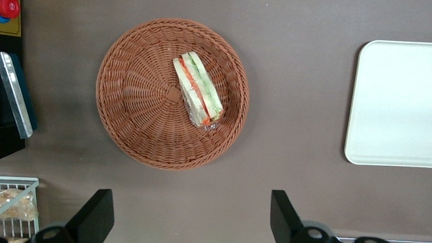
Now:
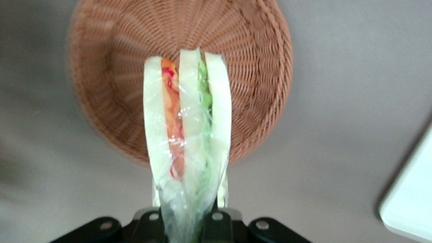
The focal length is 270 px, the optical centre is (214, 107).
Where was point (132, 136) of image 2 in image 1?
[154, 153]
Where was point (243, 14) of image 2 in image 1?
[204, 49]
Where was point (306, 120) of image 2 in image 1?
[270, 106]
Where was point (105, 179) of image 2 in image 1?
[143, 194]
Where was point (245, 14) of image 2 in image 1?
[205, 49]
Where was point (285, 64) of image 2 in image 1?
[240, 73]
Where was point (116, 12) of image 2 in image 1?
[122, 73]
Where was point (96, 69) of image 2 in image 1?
[118, 114]
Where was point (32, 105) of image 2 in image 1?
[77, 155]
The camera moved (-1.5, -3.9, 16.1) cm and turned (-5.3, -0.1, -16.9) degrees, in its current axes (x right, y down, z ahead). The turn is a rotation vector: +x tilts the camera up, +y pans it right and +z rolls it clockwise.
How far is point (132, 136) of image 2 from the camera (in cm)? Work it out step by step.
Same point in image 1: (154, 153)
Lens distortion: small
Without the rotation = (154, 153) rotated by (5.3, 0.1, 16.9) degrees = (148, 109)
Shift in y = 109 - 136 = -27 px
Pixels from centre = 109 - 107 = 2 px
Depth = (focal length * move down - pixels from centre * move ahead) / shift = (270 * (-3.9) - 2 * 16.1) / (-27) = (-1053 - 32.2) / (-27) = -1085.2 / (-27) = 40.2 cm
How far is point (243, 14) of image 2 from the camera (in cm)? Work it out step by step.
Same point in image 1: (204, 49)
Lens distortion: small
Without the rotation = (204, 49) rotated by (5.3, 0.1, 16.9) degrees = (226, 22)
Shift in x = 226 - 243 = -17 px
Pixels from centre = 226 - 214 = 12 px
Depth = (focal length * move right - pixels from centre * move ahead) / shift = (270 * (-1.5) - 12 * 16.1) / (-17) = (-405 - 193.2) / (-17) = -598.2 / (-17) = 35.2 cm
